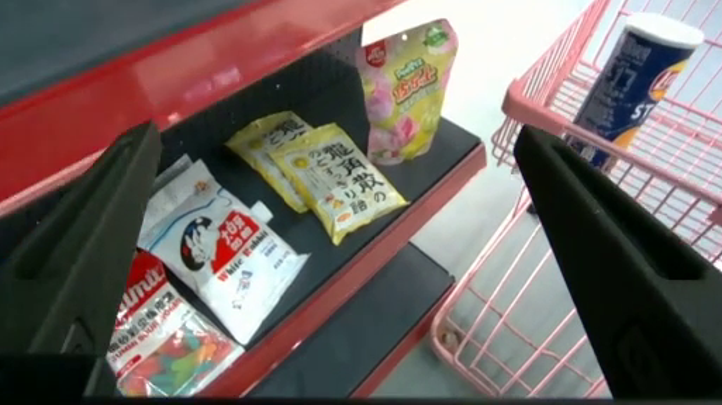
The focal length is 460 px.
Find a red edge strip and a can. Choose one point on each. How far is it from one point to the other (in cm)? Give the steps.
Red edge strip: at (276, 346), depth ≈ 56.0 cm
Can: at (659, 41), depth ≈ 45.1 cm
Offset across the image ≈ 51.6 cm
Depth offset = 56.0 − 45.1 = 10.9 cm
Total distance = √(offset across the image² + depth offset²) = √(51.6² + 10.9²) = 52.7 cm
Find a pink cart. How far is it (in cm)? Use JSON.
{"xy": [508, 333], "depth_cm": 99.0}
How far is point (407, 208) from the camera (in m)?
0.669
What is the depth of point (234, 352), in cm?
52.8
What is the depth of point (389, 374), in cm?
92.3
